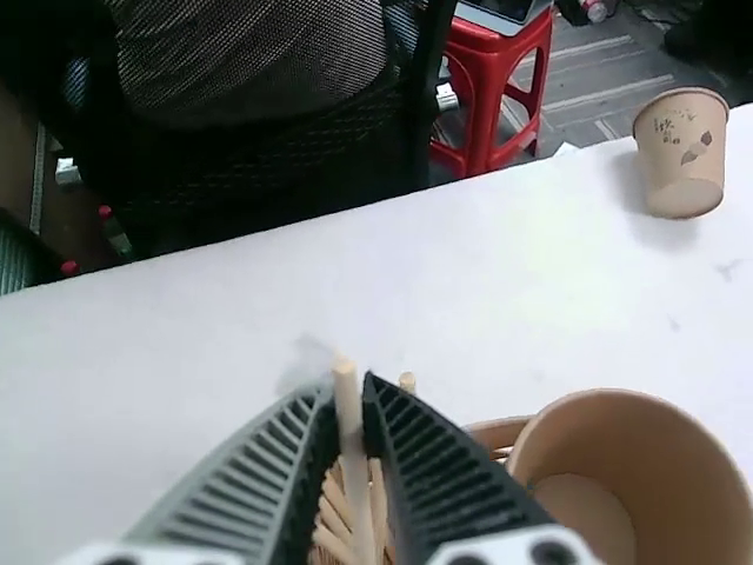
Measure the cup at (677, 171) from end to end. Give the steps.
Actual size ≈ 10.1 cm
Opposite edges: (674, 218), (683, 89)
Apparent size = √((683 - 674)² + (218 - 89)²) = 129 px
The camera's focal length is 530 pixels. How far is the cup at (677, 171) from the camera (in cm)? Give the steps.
Depth = focal length × actual size / apparent size = 530 × 10.1 / 129 = 41.5 cm
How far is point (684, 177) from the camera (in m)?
0.39
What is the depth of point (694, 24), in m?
1.70
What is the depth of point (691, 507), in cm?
18.4
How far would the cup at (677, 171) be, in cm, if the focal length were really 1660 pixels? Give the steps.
Depth = focal length × actual size / apparent size = 1660 × 10.1 / 129 = 130.0 cm
